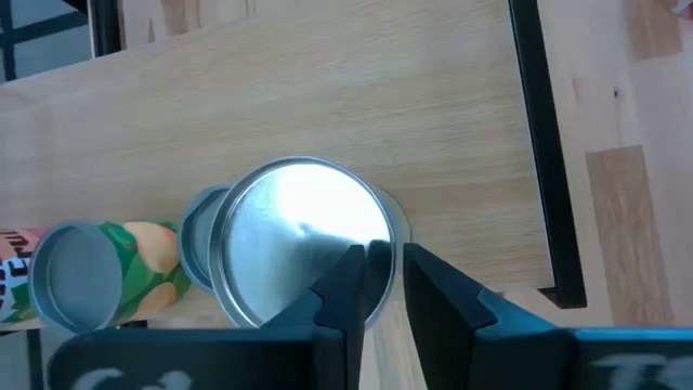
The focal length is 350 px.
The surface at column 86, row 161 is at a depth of 0.280 m.
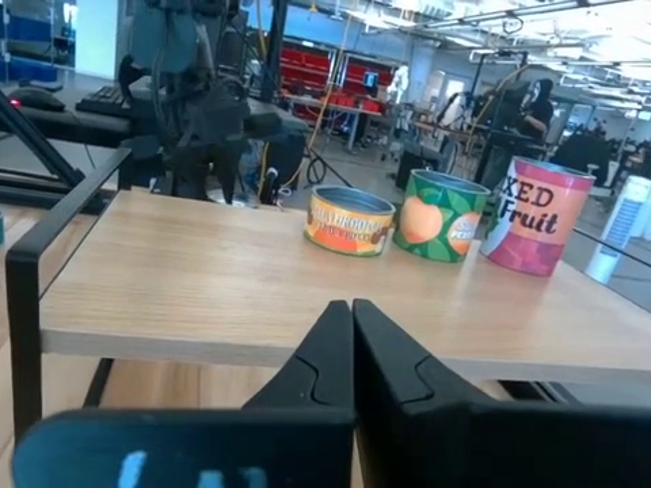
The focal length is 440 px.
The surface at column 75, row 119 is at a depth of 1.022 m.
